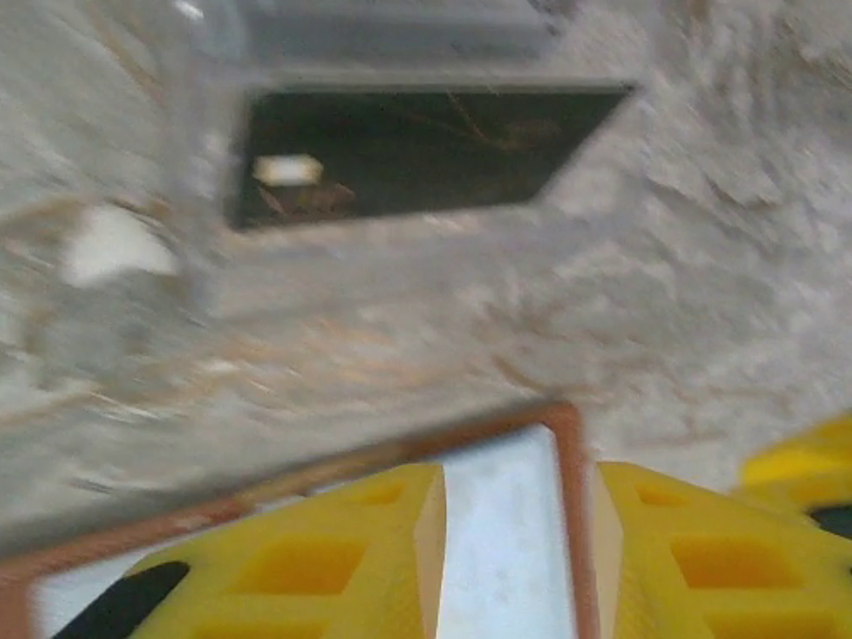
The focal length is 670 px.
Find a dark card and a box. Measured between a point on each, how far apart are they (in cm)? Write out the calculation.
Dark card: at (328, 154), depth ~ 14.1 cm
Box: at (408, 33), depth ~ 14.2 cm
Difference in the image plane ~ 3.1 cm
Depth difference = 14.2 - 14.1 = 0.1 cm
Straight-line distance = sqrt(difference in the image plane**2 + depth difference**2) = sqrt(3.1**2 + 0.1**2) = 3.1 cm
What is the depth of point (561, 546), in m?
0.21
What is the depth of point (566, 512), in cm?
21.2
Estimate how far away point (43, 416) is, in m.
0.15
